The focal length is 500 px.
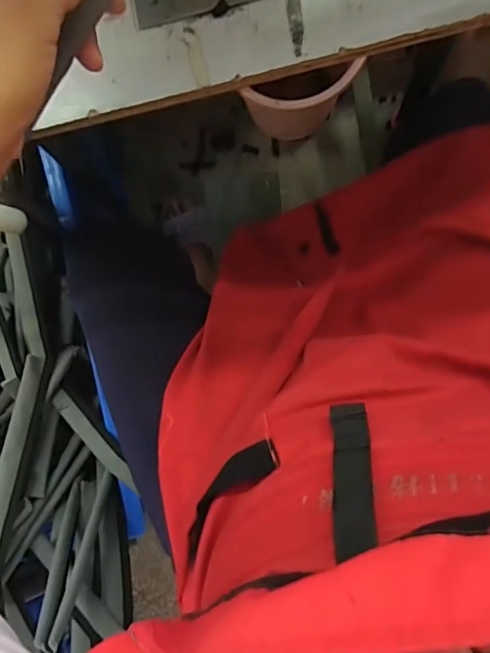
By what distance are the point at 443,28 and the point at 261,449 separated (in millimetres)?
302

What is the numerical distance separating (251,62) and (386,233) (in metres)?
0.237

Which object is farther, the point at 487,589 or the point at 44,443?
the point at 44,443

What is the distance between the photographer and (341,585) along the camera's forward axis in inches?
8.49

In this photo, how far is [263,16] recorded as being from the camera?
1.096 ft

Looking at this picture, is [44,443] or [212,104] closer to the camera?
[44,443]

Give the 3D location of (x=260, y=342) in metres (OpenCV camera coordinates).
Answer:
(0.014, 0.016, 0.468)

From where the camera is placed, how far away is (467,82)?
0.579m

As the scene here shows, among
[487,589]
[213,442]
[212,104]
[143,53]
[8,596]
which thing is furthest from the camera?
[212,104]

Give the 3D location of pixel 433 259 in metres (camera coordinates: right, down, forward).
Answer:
(0.173, -0.061, 0.478)

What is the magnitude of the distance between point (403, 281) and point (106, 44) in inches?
12.70

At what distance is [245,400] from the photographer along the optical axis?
44.3 cm

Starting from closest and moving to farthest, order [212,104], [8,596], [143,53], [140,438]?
[143,53] → [140,438] → [8,596] → [212,104]

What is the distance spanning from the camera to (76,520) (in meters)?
0.602

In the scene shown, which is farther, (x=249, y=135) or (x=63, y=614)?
(x=249, y=135)

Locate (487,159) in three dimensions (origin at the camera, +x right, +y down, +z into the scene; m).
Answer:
(0.212, -0.147, 0.460)

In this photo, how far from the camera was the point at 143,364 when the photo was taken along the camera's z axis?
0.522 metres

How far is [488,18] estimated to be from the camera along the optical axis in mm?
325

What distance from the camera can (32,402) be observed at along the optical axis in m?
0.619

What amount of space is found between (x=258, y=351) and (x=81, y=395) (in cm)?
29.7

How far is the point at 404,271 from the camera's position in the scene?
49.4cm

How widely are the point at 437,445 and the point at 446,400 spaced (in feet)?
0.160

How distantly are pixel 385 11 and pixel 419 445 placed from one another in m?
0.274
